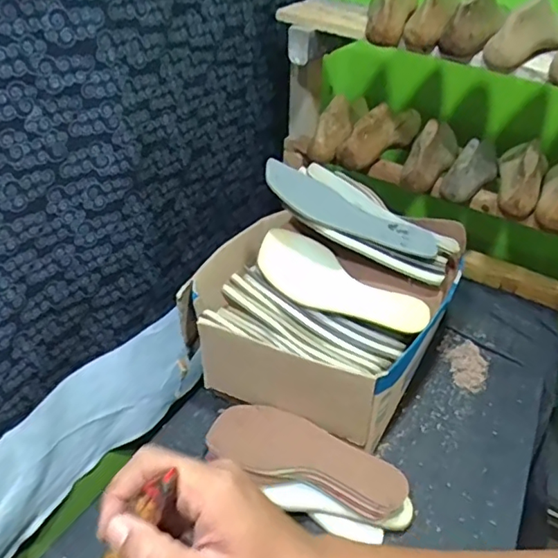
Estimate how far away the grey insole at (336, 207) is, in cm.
74.3
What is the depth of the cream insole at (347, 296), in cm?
74.8
